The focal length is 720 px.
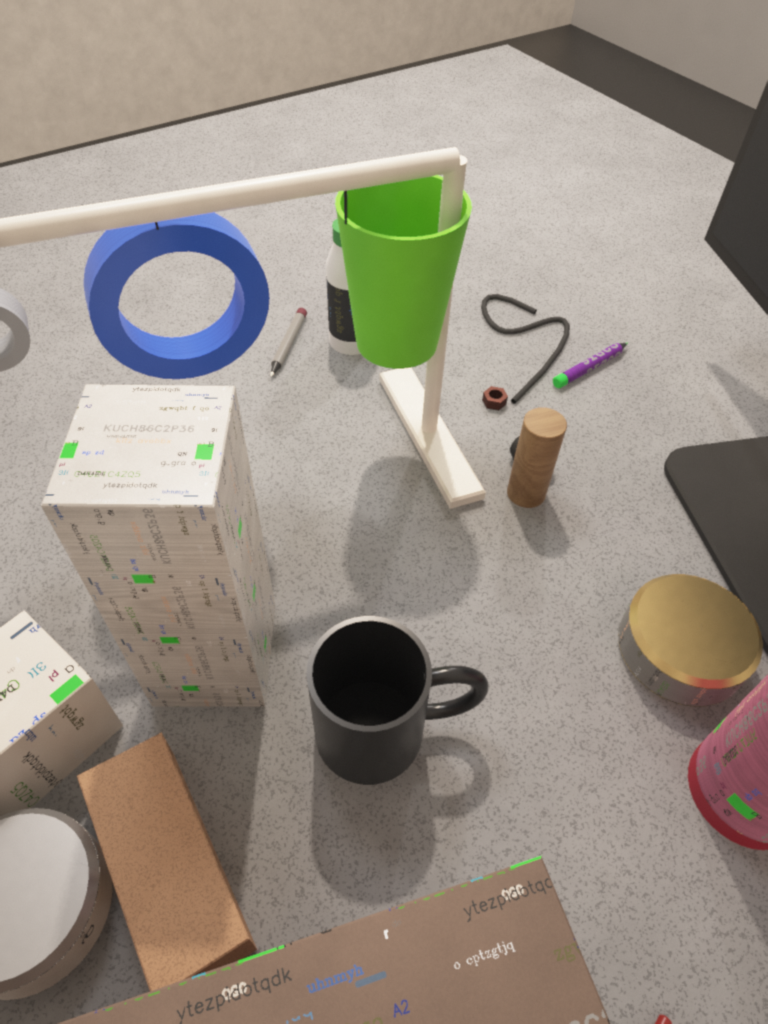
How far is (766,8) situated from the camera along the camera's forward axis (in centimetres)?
280.5

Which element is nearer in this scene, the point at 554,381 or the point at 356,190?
the point at 356,190

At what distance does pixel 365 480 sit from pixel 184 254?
1.241 feet

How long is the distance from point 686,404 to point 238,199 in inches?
17.38

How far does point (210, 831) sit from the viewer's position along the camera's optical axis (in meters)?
0.419

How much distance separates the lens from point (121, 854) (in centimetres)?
37.8

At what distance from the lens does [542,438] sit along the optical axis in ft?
1.684

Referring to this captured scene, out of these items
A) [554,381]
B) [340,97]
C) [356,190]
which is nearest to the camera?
[356,190]

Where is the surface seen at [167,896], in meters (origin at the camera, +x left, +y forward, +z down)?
(0.109, 0.366, 0.194)

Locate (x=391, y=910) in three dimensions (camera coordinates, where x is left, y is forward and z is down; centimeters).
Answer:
(-0.2, 23.5, 12.9)

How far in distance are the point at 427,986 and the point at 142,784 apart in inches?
9.07

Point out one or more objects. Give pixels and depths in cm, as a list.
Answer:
- box [169,539]: 32.4 cm
- nut [495,394]: 65.0 cm

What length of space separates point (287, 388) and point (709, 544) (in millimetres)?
376

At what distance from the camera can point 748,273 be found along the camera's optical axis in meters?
0.584

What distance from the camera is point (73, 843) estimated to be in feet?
1.249

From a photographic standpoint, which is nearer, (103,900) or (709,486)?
(103,900)

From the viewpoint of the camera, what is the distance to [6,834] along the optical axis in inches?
15.07

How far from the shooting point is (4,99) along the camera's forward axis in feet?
8.075
